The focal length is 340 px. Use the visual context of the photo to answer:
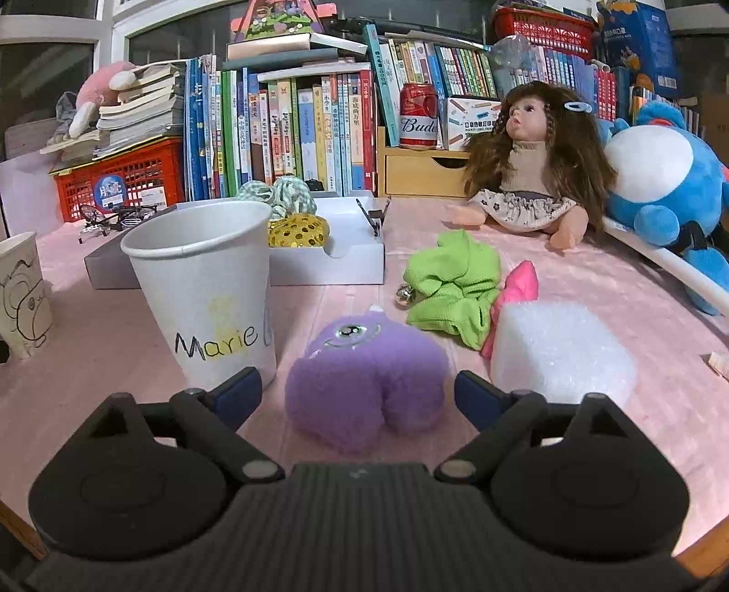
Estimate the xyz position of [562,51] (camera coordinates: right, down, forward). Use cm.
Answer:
(39.6, -47.3, 45.7)

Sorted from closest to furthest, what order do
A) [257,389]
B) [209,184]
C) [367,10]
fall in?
[257,389], [209,184], [367,10]

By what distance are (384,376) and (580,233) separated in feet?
1.078

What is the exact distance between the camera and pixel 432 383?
0.471 ft

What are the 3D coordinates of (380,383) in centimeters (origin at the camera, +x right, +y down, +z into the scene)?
(0.8, 3.9, 14.0)

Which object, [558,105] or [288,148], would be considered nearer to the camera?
[558,105]

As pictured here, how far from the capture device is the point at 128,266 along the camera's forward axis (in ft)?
0.862

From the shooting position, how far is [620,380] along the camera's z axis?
4.11 inches

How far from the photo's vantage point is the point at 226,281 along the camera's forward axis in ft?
0.431

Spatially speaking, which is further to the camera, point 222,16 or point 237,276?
point 222,16

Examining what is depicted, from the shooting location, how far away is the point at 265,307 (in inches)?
6.24

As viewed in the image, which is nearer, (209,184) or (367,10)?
(209,184)

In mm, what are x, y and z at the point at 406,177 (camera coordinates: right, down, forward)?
(78, -195, 560)

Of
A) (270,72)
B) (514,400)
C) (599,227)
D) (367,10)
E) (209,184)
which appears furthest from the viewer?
(367,10)

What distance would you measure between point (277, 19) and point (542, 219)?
61.4 cm

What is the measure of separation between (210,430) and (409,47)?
664mm

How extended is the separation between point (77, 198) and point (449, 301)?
2.698ft

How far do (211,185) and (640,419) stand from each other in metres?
0.680

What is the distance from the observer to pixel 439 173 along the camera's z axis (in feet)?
1.809

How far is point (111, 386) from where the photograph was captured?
16.3cm

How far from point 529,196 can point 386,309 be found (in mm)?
282

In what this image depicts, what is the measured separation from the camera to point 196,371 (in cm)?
15.0

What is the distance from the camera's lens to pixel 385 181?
0.568 meters
